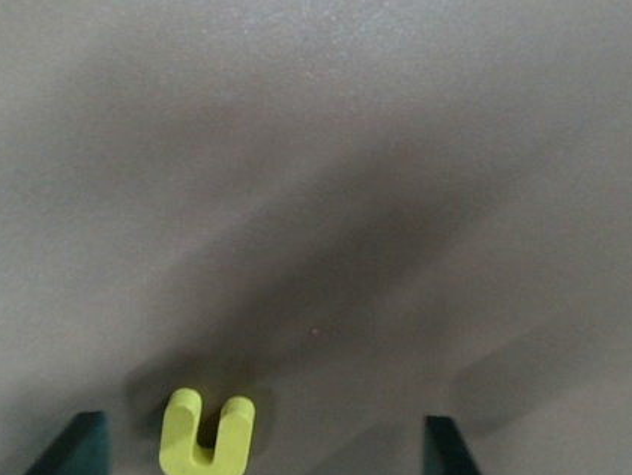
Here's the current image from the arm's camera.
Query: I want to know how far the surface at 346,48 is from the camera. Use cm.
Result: about 13 cm
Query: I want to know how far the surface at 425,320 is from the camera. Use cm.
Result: about 15 cm
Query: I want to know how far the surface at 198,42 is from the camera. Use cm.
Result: about 13 cm
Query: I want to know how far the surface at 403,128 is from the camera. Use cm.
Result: about 14 cm
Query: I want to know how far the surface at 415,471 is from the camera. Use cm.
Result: about 16 cm
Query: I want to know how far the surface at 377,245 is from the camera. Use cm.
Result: about 15 cm
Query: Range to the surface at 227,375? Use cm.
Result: about 16 cm
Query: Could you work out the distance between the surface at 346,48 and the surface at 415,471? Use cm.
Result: about 11 cm
